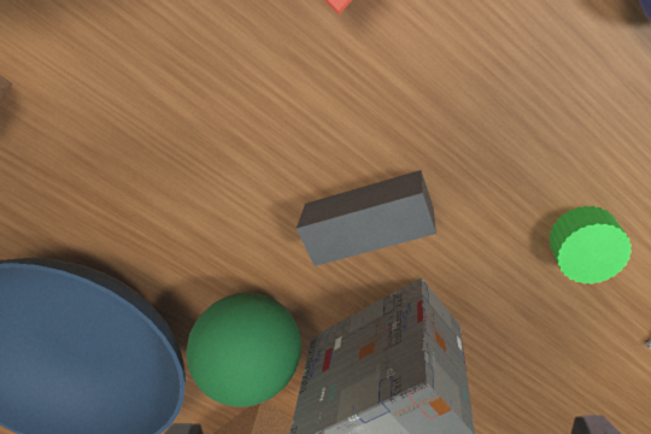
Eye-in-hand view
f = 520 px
Operator: Does aligning the hand with the ball at x=244, y=350 involve moving right? Reply YES or NO.
Robot: NO
Operator: How far across, left or right, is the bowl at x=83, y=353 from the jaws (cm)?
Robot: Left: 20.8 centimeters
Operator: how far are the fingertips from the block at x=367, y=218 (cm)?
Robot: Approx. 15.9 centimeters
Operator: In image terms, is the cap left of the end effector? Reply YES or NO.
Robot: NO
Operator: gripper to the surface at x=388, y=107 move?? left right up down fwd back
Measure in cm.
Robot: Right: 0.3 centimeters, up: 1.5 centimeters, forward: 18.5 centimeters
Operator: Side offset from my fingertips to the surface at x=330, y=285 (cm)?
Robot: Left: 3.3 centimeters
